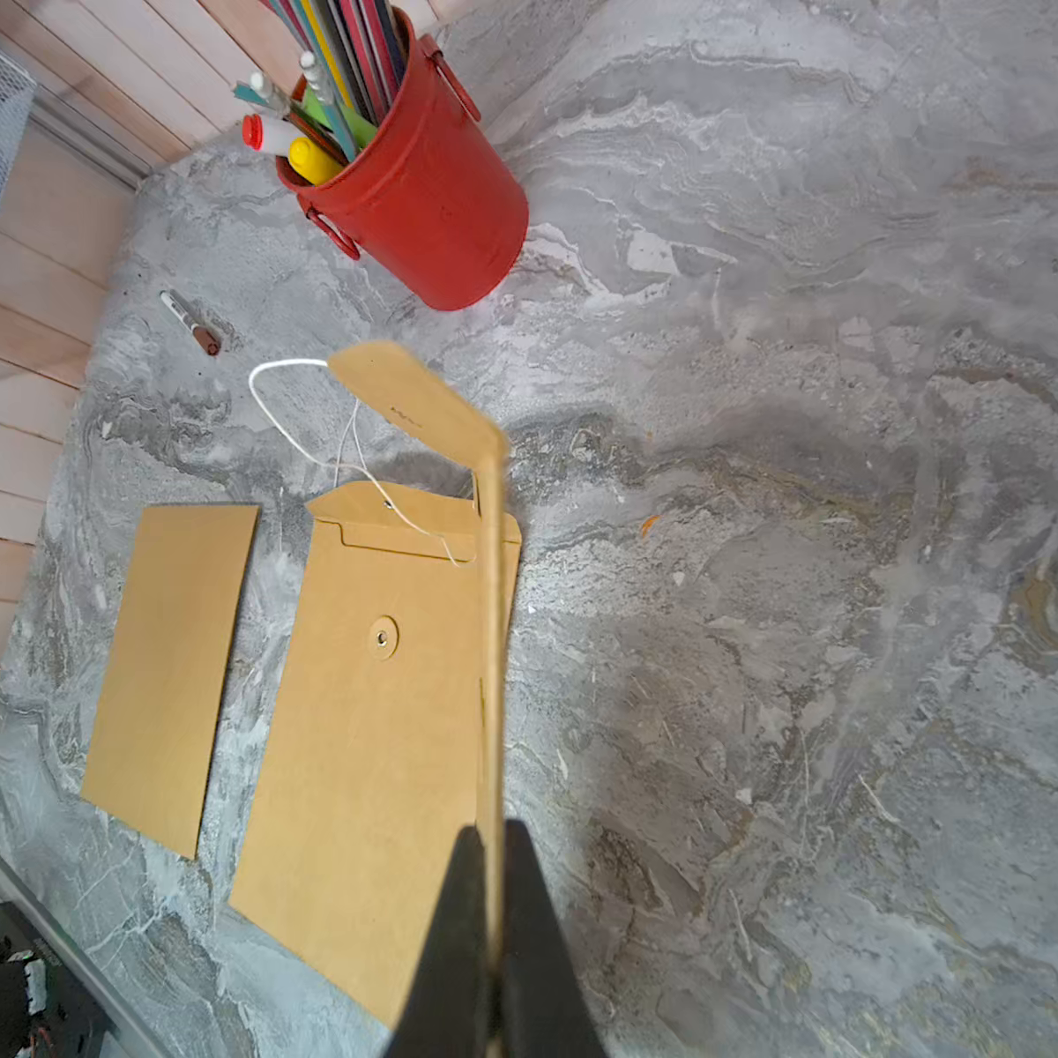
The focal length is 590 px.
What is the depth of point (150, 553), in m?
0.53
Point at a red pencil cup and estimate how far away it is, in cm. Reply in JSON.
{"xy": [427, 200], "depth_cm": 31.2}
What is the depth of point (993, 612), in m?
0.21
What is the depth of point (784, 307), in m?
0.27
